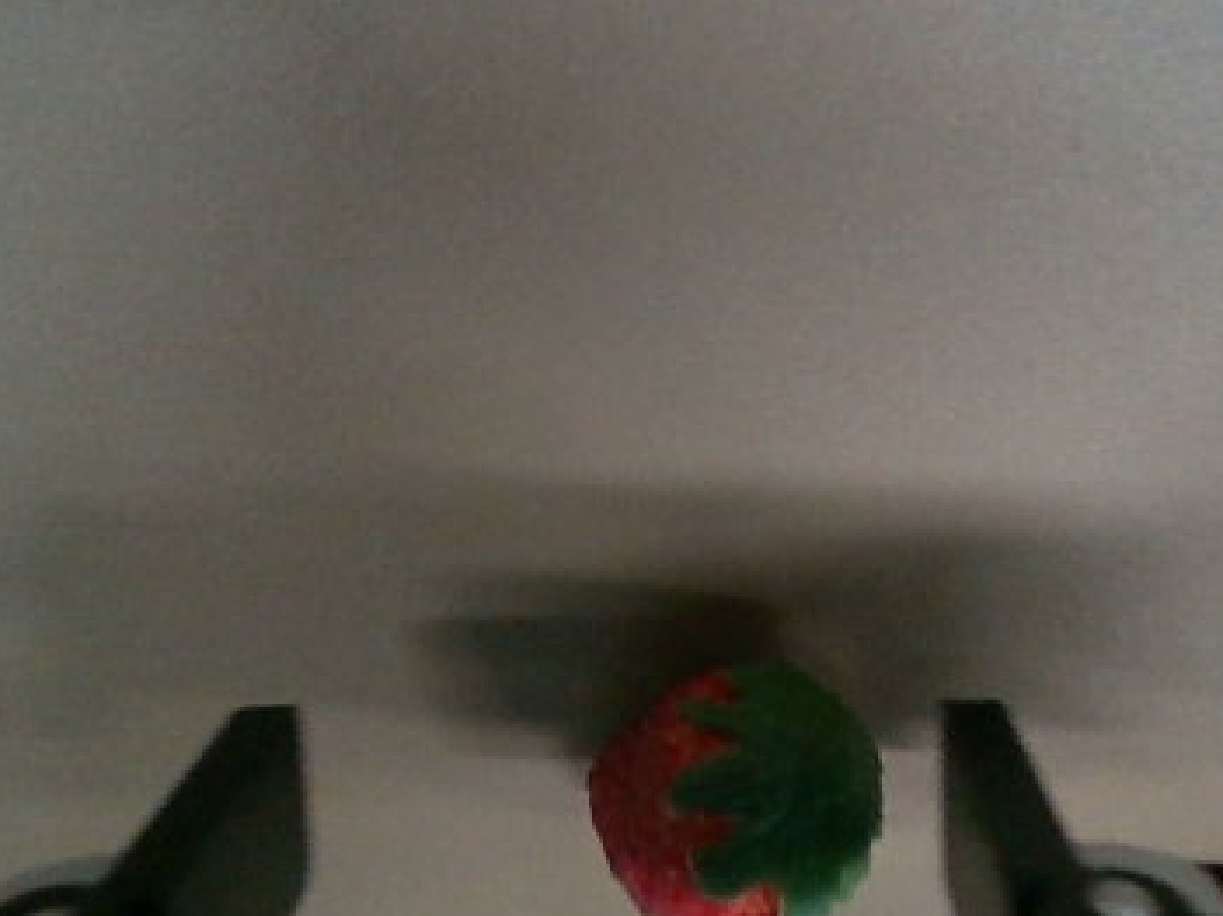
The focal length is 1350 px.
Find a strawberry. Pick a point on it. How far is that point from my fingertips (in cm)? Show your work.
Where the fingertips would meet: pixel (623, 753), depth ≈ 16.4 cm
Strawberry: pixel (740, 799), depth ≈ 14.6 cm
Forward = object depth − fingertip depth = 14.6 − 16.4 = -1.8 cm
Right of the fingertips ≈ 1.4 cm
Down from the fingertips ≈ -0.2 cm
Total distance = √(forward² + right² + down²) = √((-1.8)² + 1.4² + (-0.2)²) = 2.3 cm
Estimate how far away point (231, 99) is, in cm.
14.1
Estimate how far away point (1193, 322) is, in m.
0.15
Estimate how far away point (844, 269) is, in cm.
14.5
